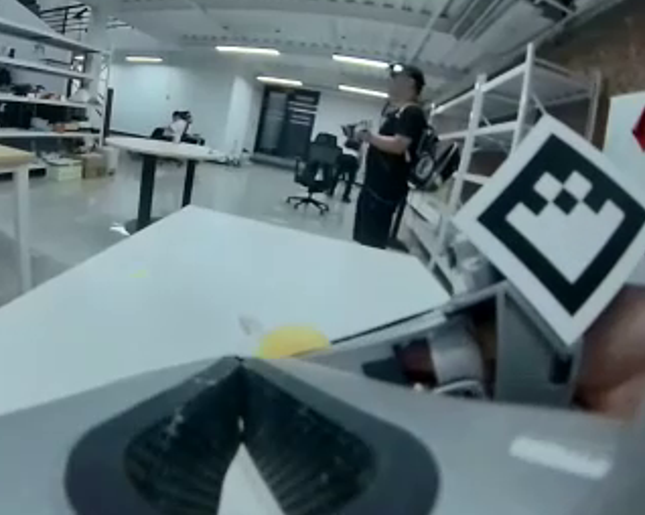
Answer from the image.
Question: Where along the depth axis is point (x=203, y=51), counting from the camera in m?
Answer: The camera is 3.88 m from point (x=203, y=51).

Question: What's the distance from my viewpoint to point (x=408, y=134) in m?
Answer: Approximately 1.79 m.

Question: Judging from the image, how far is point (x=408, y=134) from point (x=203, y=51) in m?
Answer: 3.98 m or so.

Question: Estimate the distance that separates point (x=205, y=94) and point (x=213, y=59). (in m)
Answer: 0.58 m

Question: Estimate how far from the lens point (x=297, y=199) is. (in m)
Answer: It's 4.17 m away.

